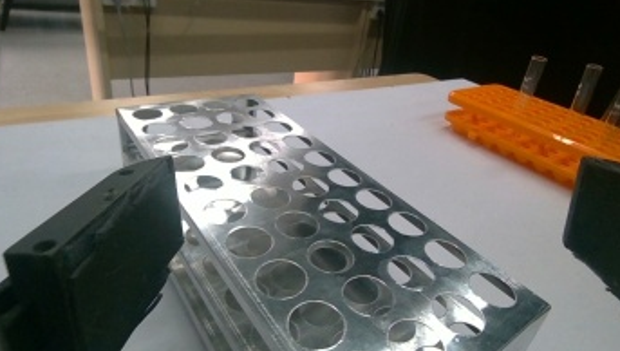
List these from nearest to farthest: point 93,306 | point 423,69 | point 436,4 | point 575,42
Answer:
point 93,306 < point 575,42 < point 436,4 < point 423,69

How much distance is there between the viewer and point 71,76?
93.59 inches

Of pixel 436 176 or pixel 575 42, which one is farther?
pixel 575 42

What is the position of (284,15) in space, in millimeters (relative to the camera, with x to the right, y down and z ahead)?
(-108, -697, 1693)

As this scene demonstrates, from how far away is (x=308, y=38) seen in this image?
1.814 m

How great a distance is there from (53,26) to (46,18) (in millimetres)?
272

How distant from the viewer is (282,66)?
6.019 feet

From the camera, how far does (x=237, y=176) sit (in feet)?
0.674

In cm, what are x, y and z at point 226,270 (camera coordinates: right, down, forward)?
(-3.1, 3.6, 15.0)

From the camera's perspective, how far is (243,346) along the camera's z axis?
0.488 feet

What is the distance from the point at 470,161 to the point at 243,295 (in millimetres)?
352

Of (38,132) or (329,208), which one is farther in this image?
(38,132)

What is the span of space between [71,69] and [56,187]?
2.618 m

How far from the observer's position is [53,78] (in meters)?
2.306

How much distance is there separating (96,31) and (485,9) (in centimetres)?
137.0

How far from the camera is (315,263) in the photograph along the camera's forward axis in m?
0.157

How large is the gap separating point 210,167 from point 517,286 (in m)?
0.155

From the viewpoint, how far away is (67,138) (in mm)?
367

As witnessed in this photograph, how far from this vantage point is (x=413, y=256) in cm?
16.8

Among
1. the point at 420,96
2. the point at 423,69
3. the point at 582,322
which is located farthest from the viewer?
the point at 423,69

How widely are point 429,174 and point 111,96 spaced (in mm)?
1471

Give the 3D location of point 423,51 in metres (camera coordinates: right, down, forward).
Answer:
(0.467, -0.507, 1.565)

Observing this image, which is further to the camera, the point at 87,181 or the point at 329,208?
the point at 87,181
